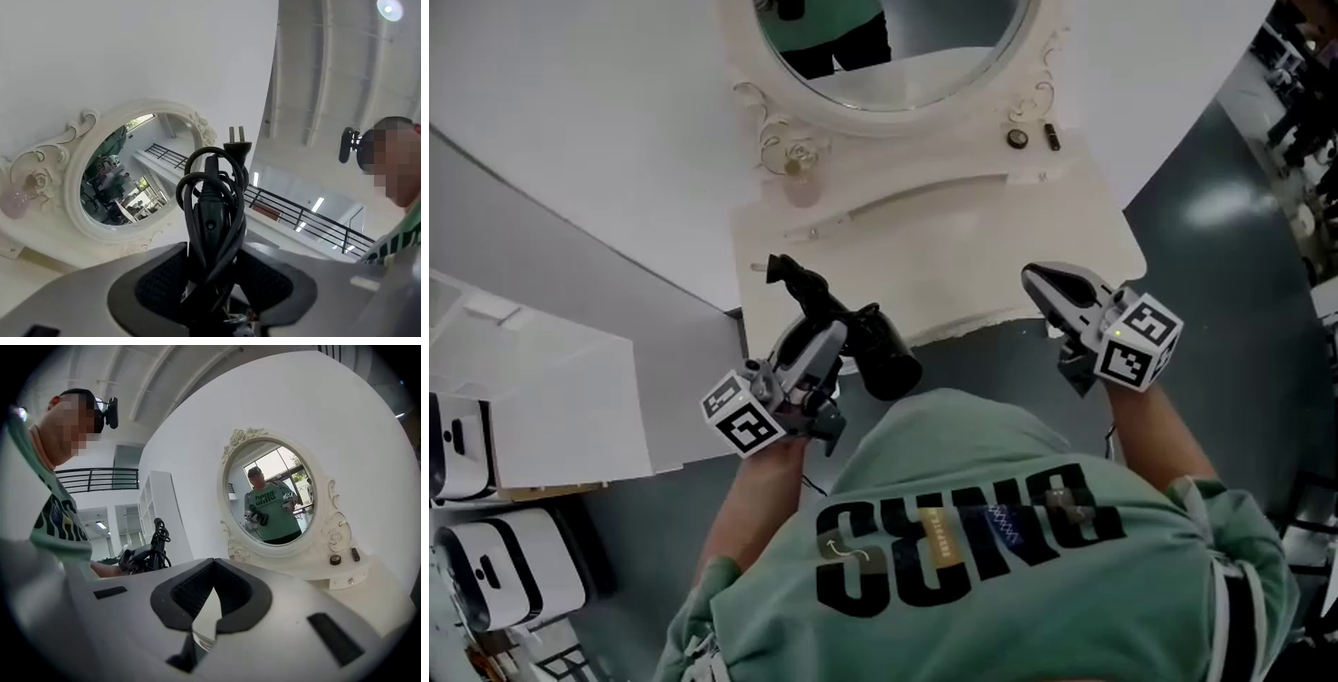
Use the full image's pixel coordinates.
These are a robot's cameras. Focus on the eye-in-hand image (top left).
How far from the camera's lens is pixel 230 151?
123 millimetres

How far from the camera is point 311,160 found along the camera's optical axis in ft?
15.31

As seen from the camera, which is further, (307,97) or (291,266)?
(307,97)

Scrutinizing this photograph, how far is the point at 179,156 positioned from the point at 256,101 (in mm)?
866

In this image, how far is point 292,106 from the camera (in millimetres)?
4169

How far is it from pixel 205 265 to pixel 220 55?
81.7 cm

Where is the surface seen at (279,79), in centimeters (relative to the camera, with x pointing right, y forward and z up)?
(229.1, 389.2, 300.9)

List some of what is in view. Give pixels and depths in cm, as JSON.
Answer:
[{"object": "handle", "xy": [212, 209], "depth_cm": 10.0}]

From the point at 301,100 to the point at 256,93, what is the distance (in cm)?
424.7

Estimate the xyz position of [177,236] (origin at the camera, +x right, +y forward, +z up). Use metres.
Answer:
(-0.212, 0.789, -0.432)

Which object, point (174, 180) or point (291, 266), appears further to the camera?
point (174, 180)

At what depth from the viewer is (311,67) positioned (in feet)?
10.15

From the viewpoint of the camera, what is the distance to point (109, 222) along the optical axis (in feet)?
1.47

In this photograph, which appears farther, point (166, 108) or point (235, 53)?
point (235, 53)

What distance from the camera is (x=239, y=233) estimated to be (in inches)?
3.85

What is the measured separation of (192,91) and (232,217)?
1.892 ft

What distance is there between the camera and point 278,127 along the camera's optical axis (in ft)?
16.11

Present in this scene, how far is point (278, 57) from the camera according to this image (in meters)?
3.42
